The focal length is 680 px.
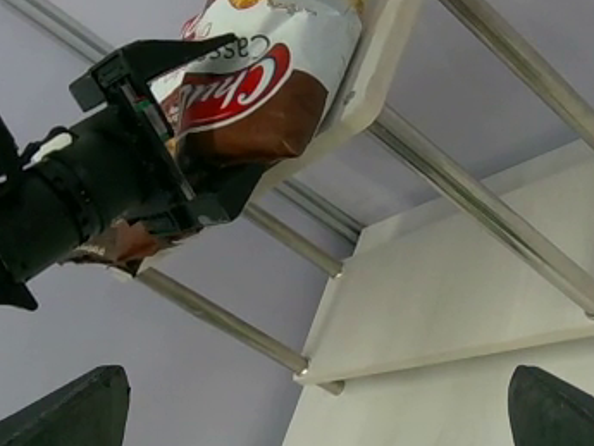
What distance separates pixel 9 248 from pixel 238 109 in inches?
6.47

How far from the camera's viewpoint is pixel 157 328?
0.970 metres

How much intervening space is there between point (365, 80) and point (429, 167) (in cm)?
7.7

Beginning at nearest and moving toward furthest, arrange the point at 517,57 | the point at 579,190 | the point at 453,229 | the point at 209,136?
the point at 209,136, the point at 517,57, the point at 579,190, the point at 453,229

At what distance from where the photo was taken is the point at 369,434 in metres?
0.819

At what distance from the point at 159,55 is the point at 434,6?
41.8 centimetres

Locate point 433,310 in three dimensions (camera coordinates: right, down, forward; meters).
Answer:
(0.152, 0.098, 0.743)

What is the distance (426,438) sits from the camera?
731 millimetres

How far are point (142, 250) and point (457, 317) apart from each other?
1.078 feet

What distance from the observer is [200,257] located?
1.034m

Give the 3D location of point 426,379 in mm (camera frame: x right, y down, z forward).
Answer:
(155, 188, 791)

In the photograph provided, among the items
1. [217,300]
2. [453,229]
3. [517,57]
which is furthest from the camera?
[217,300]

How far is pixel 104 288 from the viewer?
0.944 m

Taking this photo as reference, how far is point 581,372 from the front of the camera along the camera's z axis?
60.7 centimetres

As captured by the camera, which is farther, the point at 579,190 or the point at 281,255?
the point at 281,255

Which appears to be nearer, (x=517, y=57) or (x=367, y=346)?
(x=517, y=57)

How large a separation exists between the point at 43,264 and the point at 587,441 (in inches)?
14.28

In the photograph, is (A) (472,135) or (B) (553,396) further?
(A) (472,135)

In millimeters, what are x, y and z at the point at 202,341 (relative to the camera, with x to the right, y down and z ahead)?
(-141, 178, 1000)

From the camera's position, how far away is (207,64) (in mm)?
492

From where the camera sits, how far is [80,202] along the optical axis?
410 mm

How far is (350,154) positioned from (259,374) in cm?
36.4

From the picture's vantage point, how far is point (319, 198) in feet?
3.720
